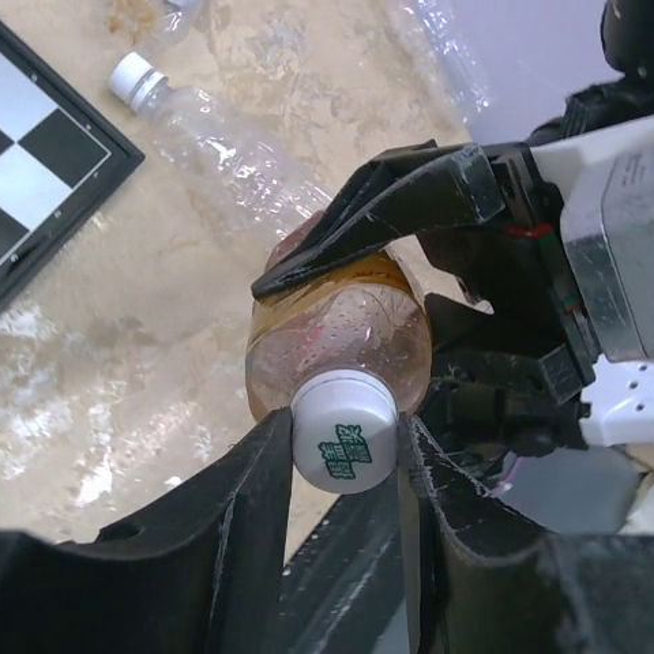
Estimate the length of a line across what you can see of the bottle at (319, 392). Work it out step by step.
True size ≈ 6.5 cm
Opposite edges: (257, 418), (431, 346)
Apparent size = √((431 - 257)² + (418 - 346)²) = 188 px
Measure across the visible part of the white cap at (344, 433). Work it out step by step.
True size ≈ 3.3 cm
Opposite edges: (344, 371), (344, 493)
Apparent size = 493 - 371 = 122 px
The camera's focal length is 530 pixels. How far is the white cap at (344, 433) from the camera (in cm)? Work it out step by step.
Distance from the camera = focal length · true size / apparent size = 530 · 3.3 / 122 = 14.3 cm
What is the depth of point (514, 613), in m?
0.034
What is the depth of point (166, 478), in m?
0.342
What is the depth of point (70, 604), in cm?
3.9
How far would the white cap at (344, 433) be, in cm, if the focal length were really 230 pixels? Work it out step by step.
Distance from the camera = focal length · true size / apparent size = 230 · 3.3 / 122 = 6.2 cm
